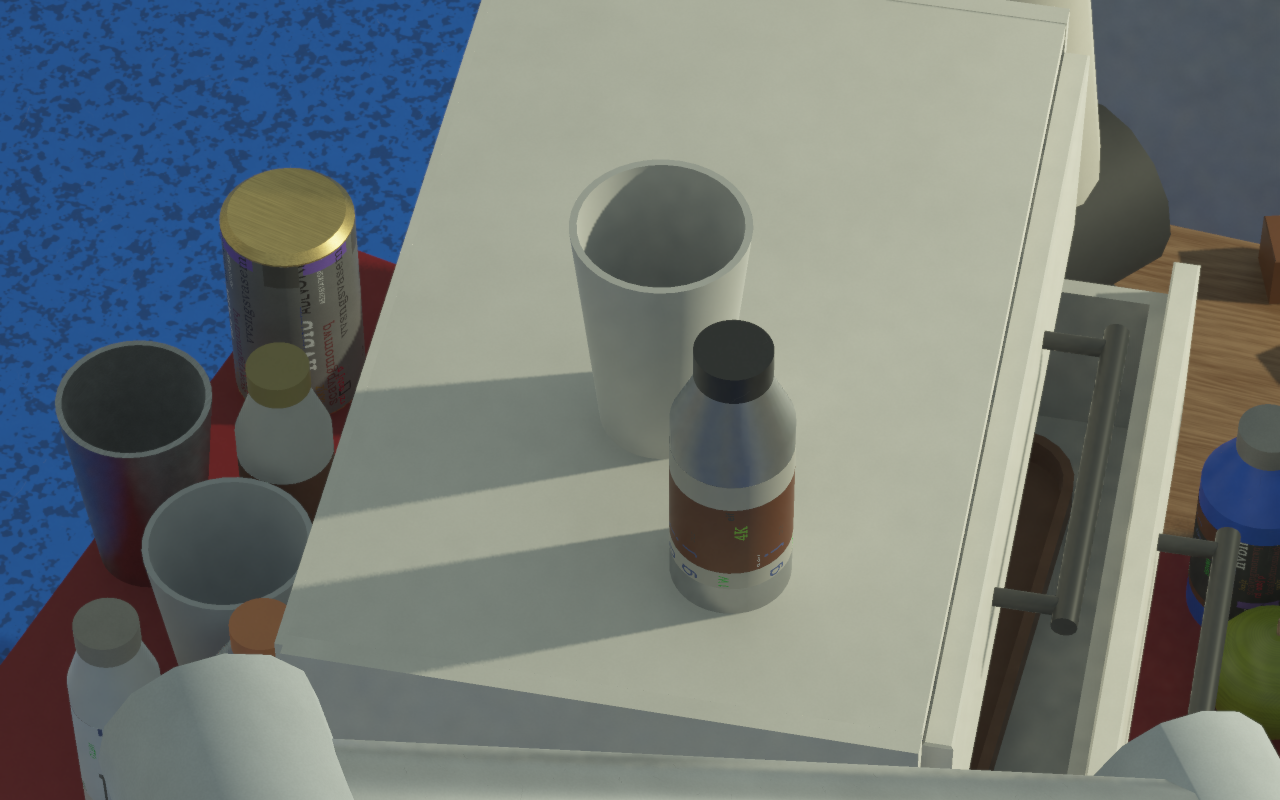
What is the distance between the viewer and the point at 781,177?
1.949 meters

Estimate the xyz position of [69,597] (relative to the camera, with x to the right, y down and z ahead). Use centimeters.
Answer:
(-27.7, 9.6, 227.8)

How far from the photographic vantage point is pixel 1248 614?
86.61 inches

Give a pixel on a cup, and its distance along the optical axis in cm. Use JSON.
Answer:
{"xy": [654, 285], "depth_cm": 184.6}

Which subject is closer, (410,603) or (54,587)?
(410,603)

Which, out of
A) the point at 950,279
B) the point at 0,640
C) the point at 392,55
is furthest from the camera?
the point at 392,55

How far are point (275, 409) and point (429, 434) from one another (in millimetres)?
342

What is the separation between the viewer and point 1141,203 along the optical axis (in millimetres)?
2261

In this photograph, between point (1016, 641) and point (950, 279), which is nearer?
point (950, 279)

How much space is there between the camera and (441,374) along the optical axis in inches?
73.93

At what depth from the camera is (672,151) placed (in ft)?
6.429

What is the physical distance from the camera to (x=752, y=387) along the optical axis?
171.3 centimetres

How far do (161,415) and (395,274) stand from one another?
0.383m

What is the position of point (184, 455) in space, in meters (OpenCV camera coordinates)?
(-0.215, 0.026, 2.209)

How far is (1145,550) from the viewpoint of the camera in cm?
198.6

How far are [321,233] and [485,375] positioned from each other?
41.0cm

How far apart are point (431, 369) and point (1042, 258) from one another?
0.260 meters

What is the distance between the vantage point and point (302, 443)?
220.0cm
